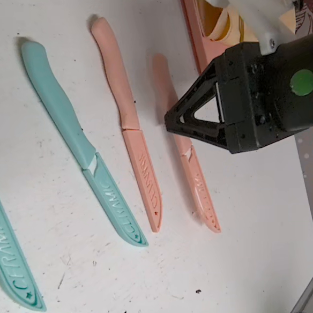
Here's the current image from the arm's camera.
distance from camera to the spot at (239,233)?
43.6 cm.
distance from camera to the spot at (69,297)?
23.7 cm.
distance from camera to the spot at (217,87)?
28.5 cm.
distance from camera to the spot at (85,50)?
29.5 cm.
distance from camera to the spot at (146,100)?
34.4 cm.
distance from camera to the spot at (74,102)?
27.7 cm.
